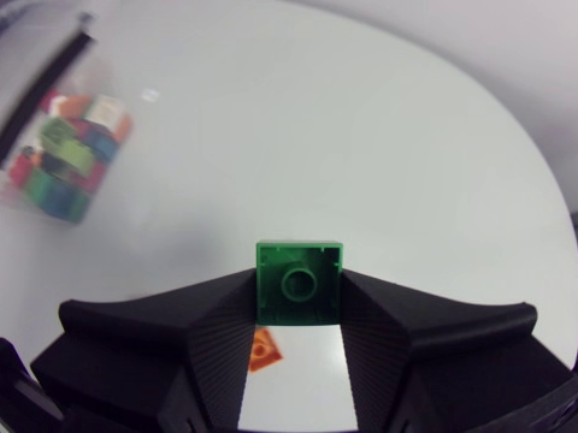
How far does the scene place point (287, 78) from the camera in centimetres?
30.4

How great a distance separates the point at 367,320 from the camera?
6.4 cm

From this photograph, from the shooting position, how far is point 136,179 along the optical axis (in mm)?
252

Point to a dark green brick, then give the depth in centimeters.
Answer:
(299, 285), 10.2 centimeters

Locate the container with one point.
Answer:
(18,134)

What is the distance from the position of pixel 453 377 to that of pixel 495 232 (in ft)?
1.127

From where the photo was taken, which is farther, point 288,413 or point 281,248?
point 288,413

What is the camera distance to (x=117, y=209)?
0.242 m

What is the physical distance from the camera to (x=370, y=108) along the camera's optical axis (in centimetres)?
30.4

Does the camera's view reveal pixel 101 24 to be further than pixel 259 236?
Yes

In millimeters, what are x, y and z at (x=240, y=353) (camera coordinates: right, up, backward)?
(-15, -43, -77)

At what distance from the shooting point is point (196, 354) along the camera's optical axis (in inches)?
1.76

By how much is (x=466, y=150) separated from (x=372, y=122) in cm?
14.4

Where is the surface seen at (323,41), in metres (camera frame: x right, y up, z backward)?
(0.047, 0.249, -0.331)

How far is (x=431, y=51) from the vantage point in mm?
363

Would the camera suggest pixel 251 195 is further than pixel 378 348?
Yes

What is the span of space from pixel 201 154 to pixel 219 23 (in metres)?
0.232

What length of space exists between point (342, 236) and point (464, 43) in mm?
405

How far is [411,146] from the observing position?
0.297 m
